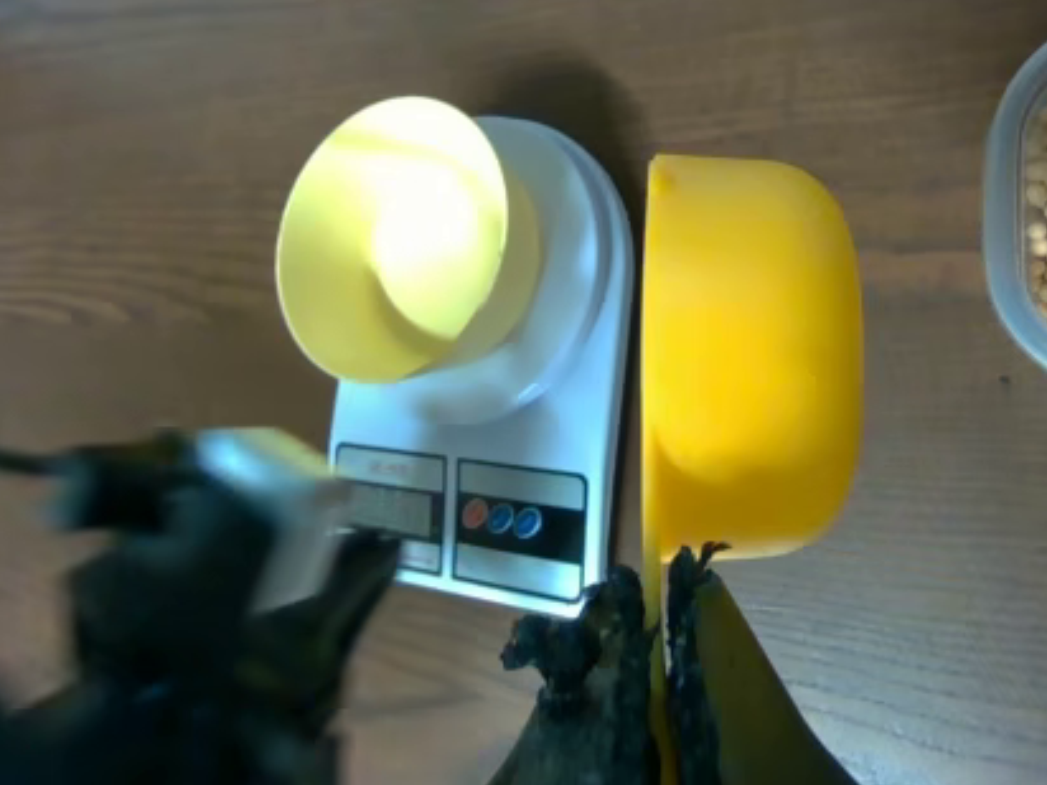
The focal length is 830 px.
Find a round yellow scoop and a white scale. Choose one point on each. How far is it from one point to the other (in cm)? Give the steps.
Round yellow scoop: at (405, 262), depth ≈ 37.6 cm
White scale: at (473, 445), depth ≈ 37.2 cm
Offset in the image plane ≈ 8.9 cm
Depth offset = 37.6 − 37.2 = 0.4 cm
Total distance = √(offset in the image plane² + depth offset²) = √(8.9² + 0.4²) = 8.9 cm
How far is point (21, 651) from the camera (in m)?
0.516
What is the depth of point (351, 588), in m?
0.293
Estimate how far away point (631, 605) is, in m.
0.090
